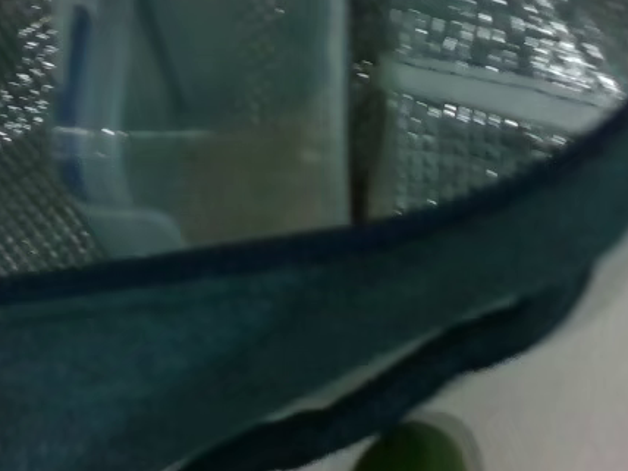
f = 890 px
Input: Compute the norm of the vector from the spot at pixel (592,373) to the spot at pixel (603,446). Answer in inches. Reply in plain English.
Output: approx 0.9 inches
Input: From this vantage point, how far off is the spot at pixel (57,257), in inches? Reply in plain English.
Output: Maybe 11.7 inches.
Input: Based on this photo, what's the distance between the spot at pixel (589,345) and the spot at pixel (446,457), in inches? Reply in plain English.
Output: About 2.3 inches.
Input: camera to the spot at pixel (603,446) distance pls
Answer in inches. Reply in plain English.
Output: Around 11.2 inches.
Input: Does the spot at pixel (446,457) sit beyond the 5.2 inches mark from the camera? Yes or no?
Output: yes
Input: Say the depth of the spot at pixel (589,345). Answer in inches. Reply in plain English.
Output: It's about 11.4 inches away.
